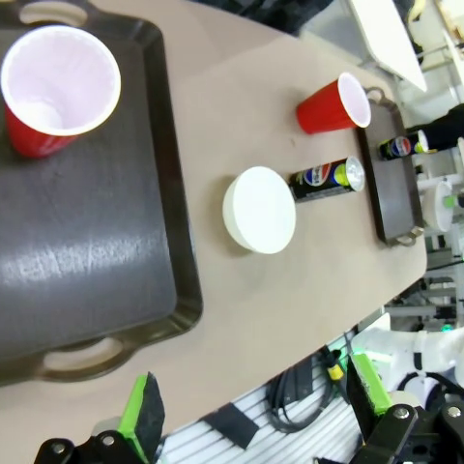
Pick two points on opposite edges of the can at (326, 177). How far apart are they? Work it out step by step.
Real span ≈ 4.9 cm
Opposite edges: (324, 164), (330, 196)
Span in pixels = √((330 - 324)² + (196 - 164)²) = 33 px
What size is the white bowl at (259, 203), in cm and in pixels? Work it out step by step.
Real span ≈ 11.0 cm
Opposite edges: (259, 166), (259, 251)
Span in pixels = 251 - 166 = 85 px
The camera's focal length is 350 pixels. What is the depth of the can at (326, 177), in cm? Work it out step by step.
Distance from the camera = focal length × real span / span in pixels = 350 × 4.9 / 33 = 52.0 cm
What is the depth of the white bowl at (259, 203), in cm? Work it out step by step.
Distance from the camera = focal length × real span / span in pixels = 350 × 11.0 / 85 = 45.3 cm
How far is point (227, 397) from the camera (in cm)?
43.2
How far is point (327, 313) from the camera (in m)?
0.60
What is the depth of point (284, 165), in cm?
56.0
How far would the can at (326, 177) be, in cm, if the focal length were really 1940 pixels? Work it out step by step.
Distance from the camera = focal length × real span / span in pixels = 1940 × 4.9 / 33 = 288.1 cm
